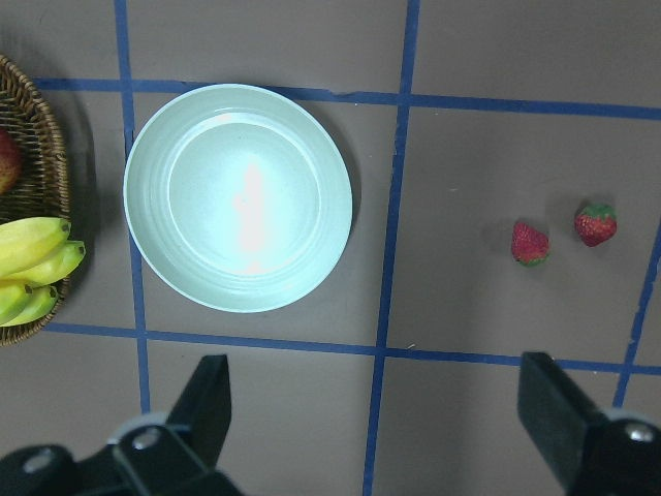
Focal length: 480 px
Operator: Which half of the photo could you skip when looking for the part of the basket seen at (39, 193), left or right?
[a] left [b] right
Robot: b
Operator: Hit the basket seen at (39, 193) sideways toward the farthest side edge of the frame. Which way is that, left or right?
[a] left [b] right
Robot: b
